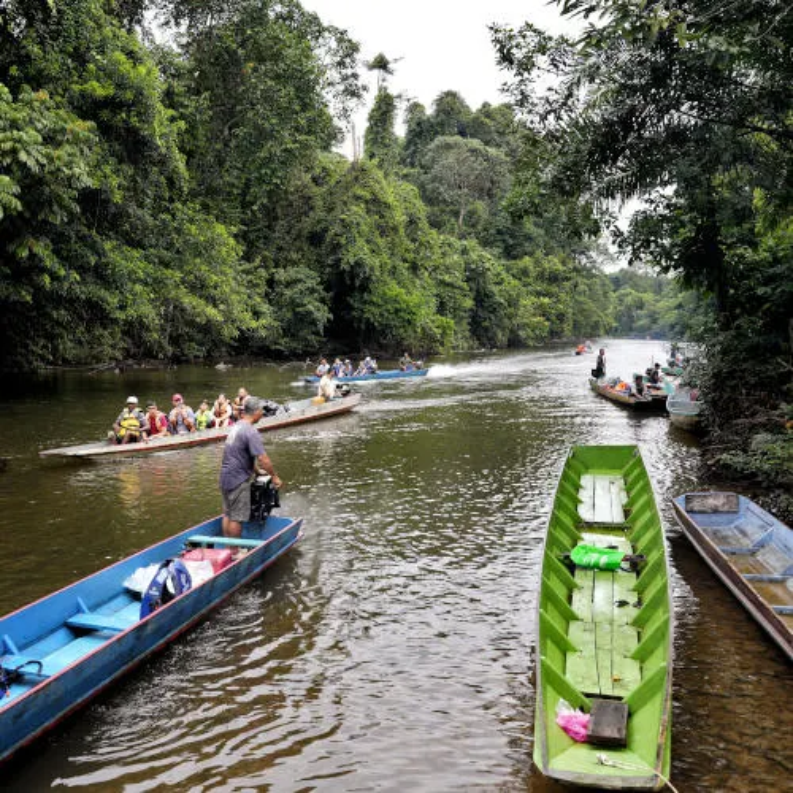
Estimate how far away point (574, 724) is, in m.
4.676
